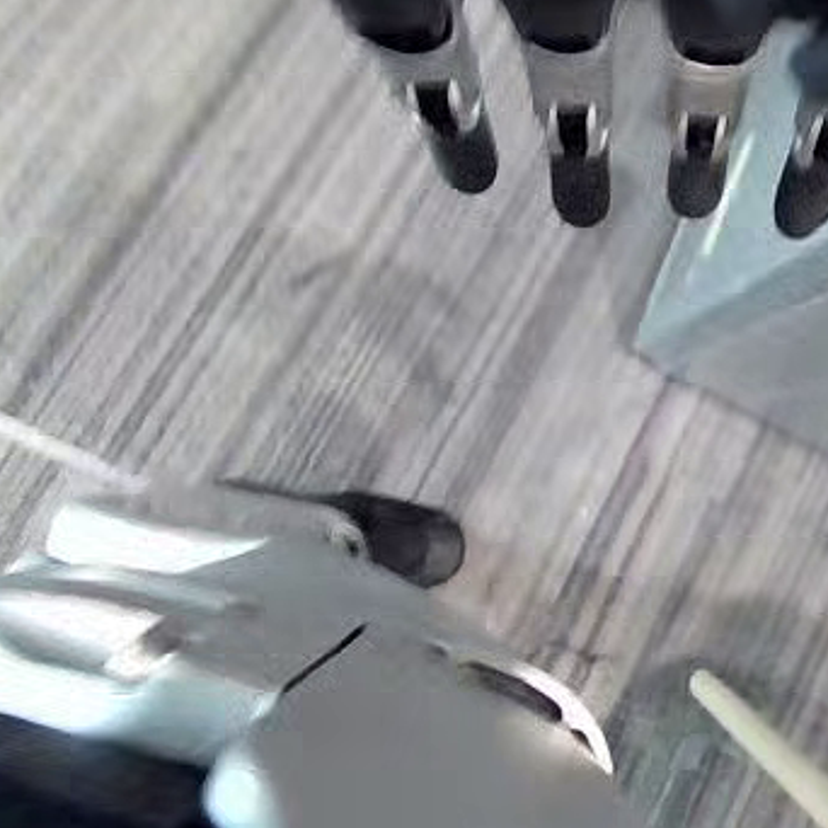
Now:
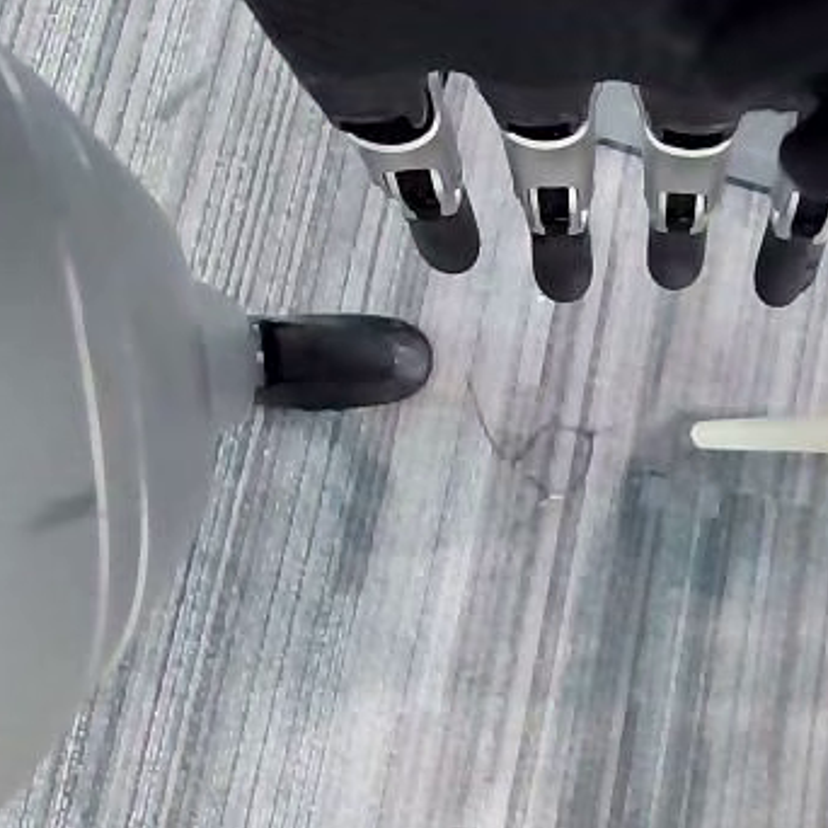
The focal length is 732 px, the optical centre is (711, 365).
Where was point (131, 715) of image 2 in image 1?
out of view
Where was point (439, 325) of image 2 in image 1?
[479, 526]
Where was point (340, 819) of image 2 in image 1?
out of view
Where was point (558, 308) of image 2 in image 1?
[597, 520]
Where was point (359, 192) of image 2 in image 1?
[444, 385]
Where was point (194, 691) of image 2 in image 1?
out of view
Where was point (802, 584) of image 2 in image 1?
out of view
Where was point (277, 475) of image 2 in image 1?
hidden
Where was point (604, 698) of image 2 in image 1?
out of view
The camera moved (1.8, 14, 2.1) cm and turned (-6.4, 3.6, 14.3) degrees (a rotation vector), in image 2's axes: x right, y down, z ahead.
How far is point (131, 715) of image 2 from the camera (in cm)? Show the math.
In image 1: out of view, so can't triangulate
Depth by eye ≈ 48.1 cm
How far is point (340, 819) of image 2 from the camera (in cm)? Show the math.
In image 1: out of view, so can't triangulate
Depth by eye ≈ 51.7 cm
